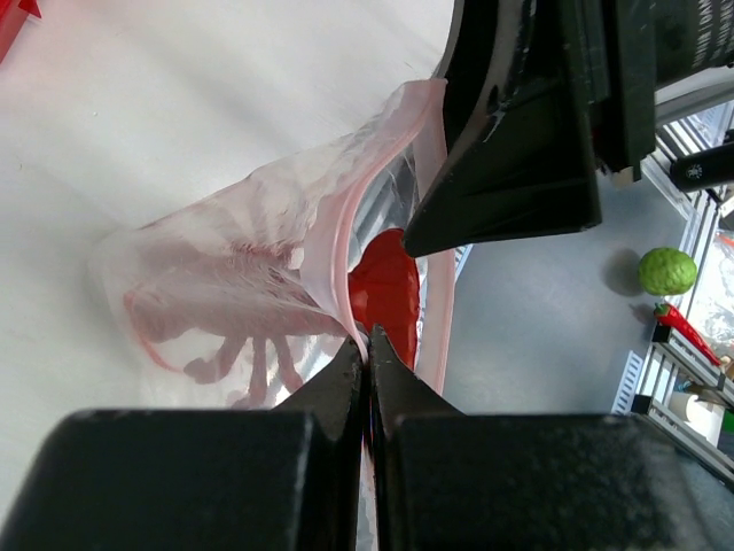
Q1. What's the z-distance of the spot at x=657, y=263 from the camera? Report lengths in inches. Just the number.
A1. 26.3

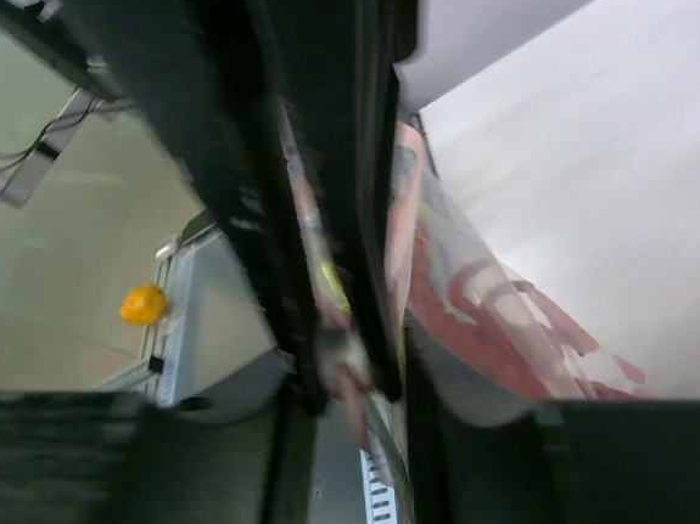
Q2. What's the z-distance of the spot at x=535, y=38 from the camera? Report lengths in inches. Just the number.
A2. 23.4

